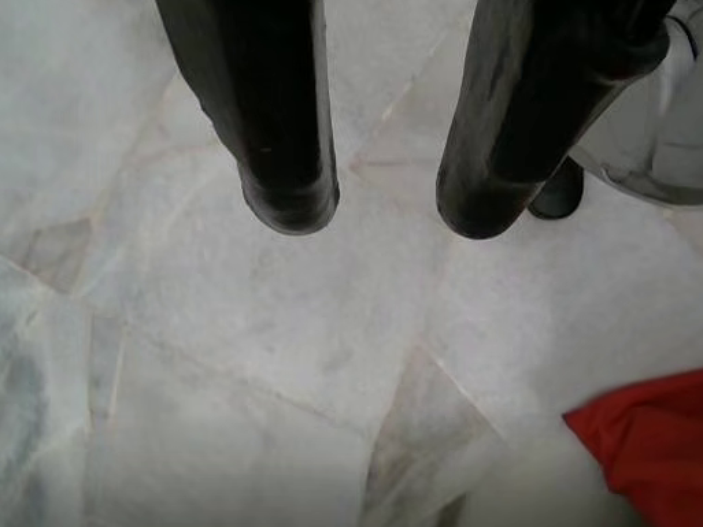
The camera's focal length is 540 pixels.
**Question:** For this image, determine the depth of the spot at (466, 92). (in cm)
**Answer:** Looks like 8 centimetres.

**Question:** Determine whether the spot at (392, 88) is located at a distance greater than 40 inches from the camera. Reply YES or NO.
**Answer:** NO

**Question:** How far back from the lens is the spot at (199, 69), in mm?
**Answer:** Looks like 62 millimetres.

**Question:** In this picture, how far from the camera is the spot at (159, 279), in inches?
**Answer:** Depth: 26 inches.

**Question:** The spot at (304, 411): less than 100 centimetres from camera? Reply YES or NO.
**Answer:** YES

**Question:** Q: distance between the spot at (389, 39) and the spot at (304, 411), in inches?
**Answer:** Close to 17 inches.

